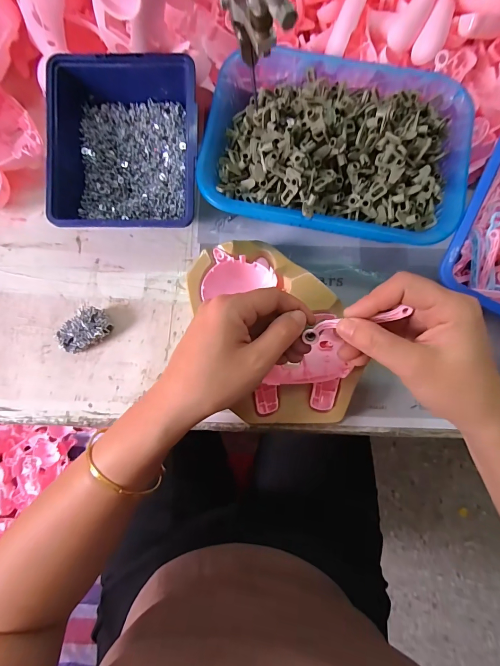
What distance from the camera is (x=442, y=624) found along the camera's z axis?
3.014ft

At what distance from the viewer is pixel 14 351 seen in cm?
35.2

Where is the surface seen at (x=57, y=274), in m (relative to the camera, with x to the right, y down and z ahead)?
(-0.214, -0.065, 0.364)

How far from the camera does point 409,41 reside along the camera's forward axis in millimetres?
336

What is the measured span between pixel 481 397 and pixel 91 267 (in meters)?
0.377

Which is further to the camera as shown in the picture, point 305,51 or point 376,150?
point 305,51

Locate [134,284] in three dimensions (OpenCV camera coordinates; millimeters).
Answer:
(-128, -54, 361)

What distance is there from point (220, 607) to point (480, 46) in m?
0.620

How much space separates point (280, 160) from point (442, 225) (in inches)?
6.50

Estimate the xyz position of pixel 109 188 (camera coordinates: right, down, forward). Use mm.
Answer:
(-154, -159, 358)

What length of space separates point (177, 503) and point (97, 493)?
9.05 inches

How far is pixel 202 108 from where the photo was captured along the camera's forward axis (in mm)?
340

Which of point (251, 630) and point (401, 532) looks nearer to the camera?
point (251, 630)

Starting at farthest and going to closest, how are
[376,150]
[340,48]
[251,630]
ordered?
[340,48] → [376,150] → [251,630]

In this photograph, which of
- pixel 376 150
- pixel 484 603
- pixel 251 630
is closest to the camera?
pixel 251 630

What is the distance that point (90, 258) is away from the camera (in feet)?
1.205

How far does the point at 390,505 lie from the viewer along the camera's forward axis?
97.0cm

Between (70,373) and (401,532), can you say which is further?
(401,532)

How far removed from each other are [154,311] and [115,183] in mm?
147

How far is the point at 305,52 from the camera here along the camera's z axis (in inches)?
13.74

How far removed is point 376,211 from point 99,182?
0.294 m

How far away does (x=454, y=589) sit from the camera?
925 mm

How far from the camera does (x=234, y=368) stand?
0.213 meters
